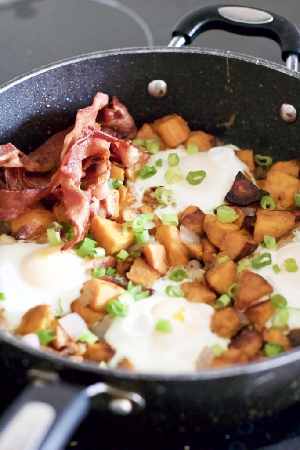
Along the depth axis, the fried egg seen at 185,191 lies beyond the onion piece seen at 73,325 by 8.9 cm.
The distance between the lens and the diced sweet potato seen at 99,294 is 48.7 cm.
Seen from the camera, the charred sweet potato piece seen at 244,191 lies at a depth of 56.3 cm.
